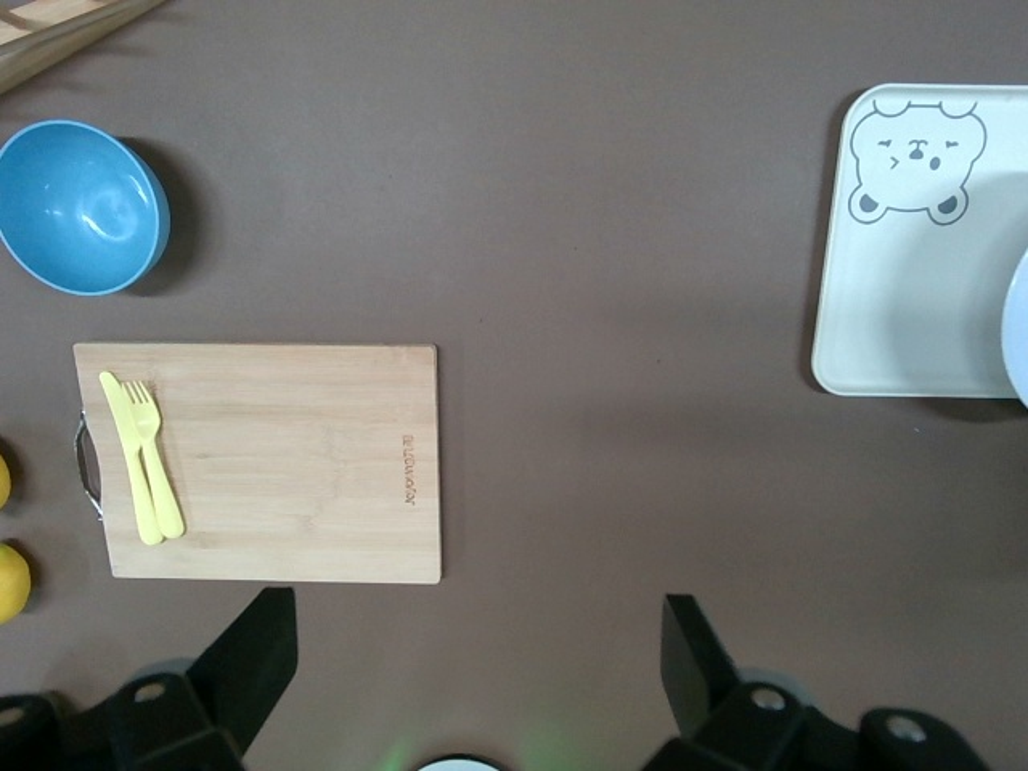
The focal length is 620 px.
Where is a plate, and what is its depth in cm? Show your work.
Location: (929, 201)
Opposite edges: (911, 395), (938, 85)
Size in the image = √((938 - 911)² + (395 - 85)²) = 311 px
True size ≈ 26.9 cm
Distance from the camera = focal length × true size / size in the image = 620 × 26.9 / 311 = 53.6 cm
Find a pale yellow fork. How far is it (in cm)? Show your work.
Location: (145, 408)
Opposite edges: (136, 381), (176, 537)
Size in the image = √((176 - 136)² + (537 - 381)²) = 161 px
True size ≈ 15.5 cm
Distance from the camera = focal length × true size / size in the image = 620 × 15.5 / 161 = 59.7 cm
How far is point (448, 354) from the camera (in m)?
0.575
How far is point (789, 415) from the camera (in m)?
0.590
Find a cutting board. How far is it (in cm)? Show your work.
Location: (301, 448)
Opposite edges: (98, 463), (437, 463)
Size in the image = 437 - 98 = 339 px
True size ≈ 32.5 cm
Distance from the camera = focal length × true size / size in the image = 620 × 32.5 / 339 = 59.4 cm
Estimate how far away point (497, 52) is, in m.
0.513
